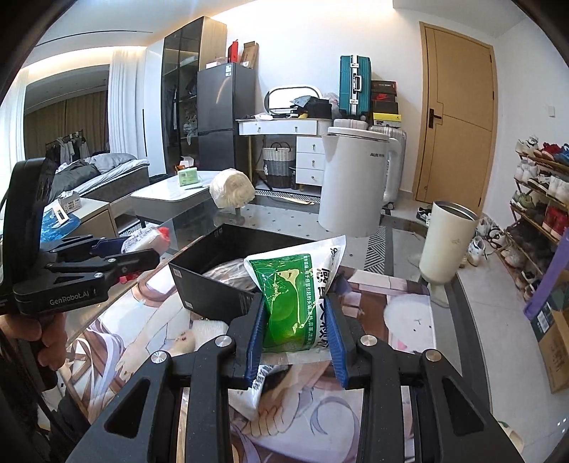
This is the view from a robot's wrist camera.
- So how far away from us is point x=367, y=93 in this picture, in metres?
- About 1.484 metres from the camera.
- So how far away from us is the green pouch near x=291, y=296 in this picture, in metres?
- About 0.113 metres from the camera.
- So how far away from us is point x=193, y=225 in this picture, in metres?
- About 0.490 metres from the camera.
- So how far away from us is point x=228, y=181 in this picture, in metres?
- About 0.549 metres from the camera.
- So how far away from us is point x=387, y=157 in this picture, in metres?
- About 0.397 metres from the camera.
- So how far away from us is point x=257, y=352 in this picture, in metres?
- About 0.080 metres from the camera.
